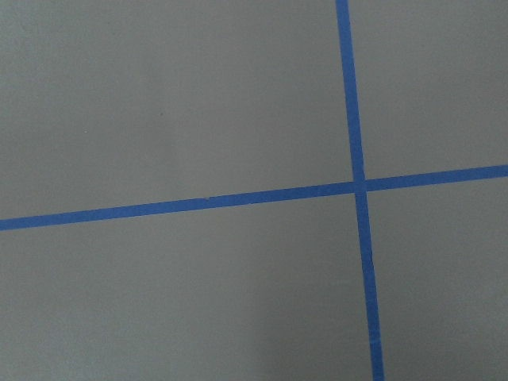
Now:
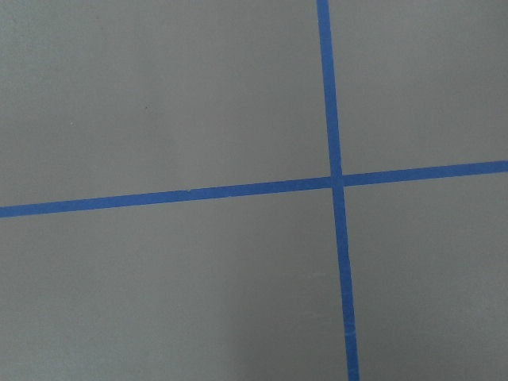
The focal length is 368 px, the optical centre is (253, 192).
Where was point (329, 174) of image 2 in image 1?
[351, 179]
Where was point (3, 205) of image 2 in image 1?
[19, 217]
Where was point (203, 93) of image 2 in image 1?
[220, 98]
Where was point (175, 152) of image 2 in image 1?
[192, 159]
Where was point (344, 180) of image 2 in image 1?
[368, 185]
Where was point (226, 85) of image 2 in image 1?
[243, 89]
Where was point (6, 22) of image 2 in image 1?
[15, 29]
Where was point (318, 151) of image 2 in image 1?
[340, 155]
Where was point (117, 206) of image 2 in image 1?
[135, 216]
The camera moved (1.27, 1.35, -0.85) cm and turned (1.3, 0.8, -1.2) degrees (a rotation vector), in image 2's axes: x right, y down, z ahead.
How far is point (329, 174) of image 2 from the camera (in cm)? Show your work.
Same point in image 1: (351, 179)
Lens distortion: small
With the camera's turn undone = (351, 179) rotated by (-1.3, -0.8, 1.2) degrees = (346, 189)
Shift in x = 346 − 329 = 17 px
Pixels from centre = 346 − 253 = 93 px
Depth = (focal length × move right − pixels from centre × move ahead) ÷ shift = (368 × 1.27 − 93 × (-0.85)) ÷ 17 = (467.36 − (-79.05)) ÷ 17 = 546.41 ÷ 17 = 32.1 cm
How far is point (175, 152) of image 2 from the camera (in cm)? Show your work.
Same point in image 1: (192, 159)
Lens distortion: small
With the camera's turn undone = (192, 159) rotated by (-1.3, -0.8, 1.2) degrees = (187, 166)
Shift in y = 166 − 152 = 14 px
Pixels from centre = 166 − 192 = -26 px
Depth = (focal length × move down − pixels from centre × move ahead) ÷ shift = (368 × 1.35 − (-26) × (-0.85)) ÷ 14 = (496.8 − 22.1) ÷ 14 = 474.7 ÷ 14 = 33.9 cm
